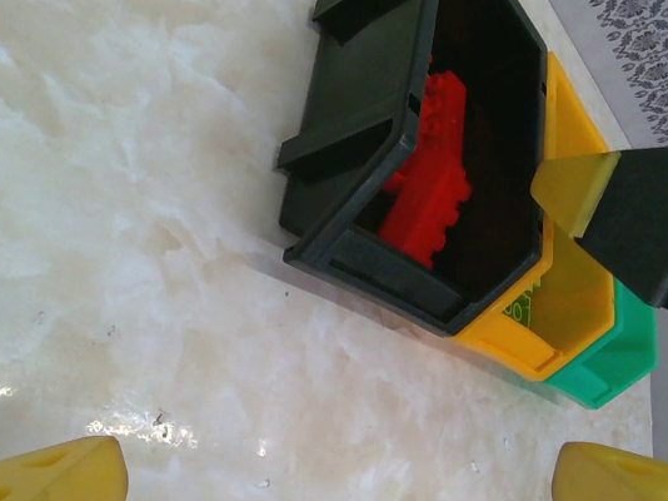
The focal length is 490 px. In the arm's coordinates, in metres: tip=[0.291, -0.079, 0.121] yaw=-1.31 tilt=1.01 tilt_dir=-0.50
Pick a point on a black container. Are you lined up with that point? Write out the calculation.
Black container: at (384, 29)
Spot straight below the gripper: (103, 427)
Gap right in the picture ≈ 0.076 m
Gap up in the picture ≈ 0.166 m
Picture right, in the arm's axes = (cos(yaw), sin(yaw)) = (cos(-1.31), sin(-1.31)) = (0.258, -0.966)
Picture up, in the arm's axes = (-sin(yaw), cos(yaw)) = (0.966, 0.258)
Move = gap right · picture right + gap up · picture up = 0.076 · (0.258, -0.966) + 0.166 · (0.966, 0.258) = (0.180, -0.031) m
Goal = tip + move = (0.291, -0.079) + (0.180, -0.031) = (0.471, -0.110) m
Distance to move = √(0.180² + (-0.031)²) = 0.183 m
Lined up (within 0.02 m)? 0.183 ≥ 0.02, so no
